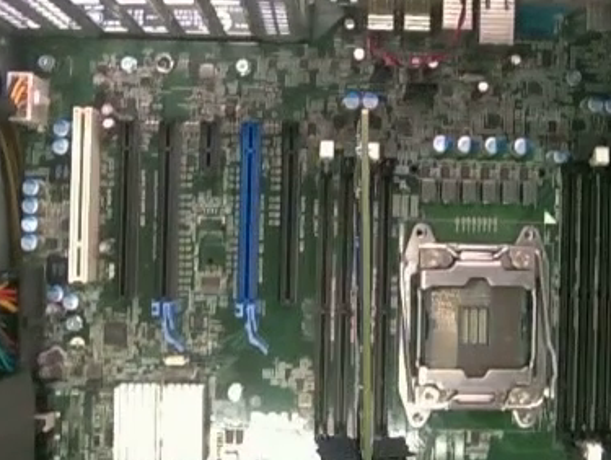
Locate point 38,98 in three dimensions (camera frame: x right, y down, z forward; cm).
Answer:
(-12.8, -6.3, 31.0)

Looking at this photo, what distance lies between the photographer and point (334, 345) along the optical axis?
0.326m

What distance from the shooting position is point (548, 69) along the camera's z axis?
325mm

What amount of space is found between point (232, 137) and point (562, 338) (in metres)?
0.197

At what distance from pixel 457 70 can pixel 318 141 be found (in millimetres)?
80

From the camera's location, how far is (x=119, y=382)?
33.0 cm

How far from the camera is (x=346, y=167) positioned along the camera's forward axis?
0.323 m

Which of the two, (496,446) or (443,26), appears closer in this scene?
(443,26)

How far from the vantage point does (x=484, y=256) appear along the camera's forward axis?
32.2 cm

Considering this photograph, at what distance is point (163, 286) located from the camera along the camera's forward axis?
1.054ft

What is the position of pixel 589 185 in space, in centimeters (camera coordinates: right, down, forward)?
(14.5, -2.3, 32.1)

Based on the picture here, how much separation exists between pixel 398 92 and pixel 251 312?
13.3 cm

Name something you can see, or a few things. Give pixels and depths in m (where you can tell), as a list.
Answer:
- ram (367, 312)
- CPU socket (474, 327): 0.324 m

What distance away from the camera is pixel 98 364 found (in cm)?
33.0

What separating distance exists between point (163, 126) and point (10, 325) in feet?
0.391

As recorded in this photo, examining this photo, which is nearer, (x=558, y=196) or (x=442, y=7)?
(x=442, y=7)

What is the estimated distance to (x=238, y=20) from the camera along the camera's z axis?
0.297m
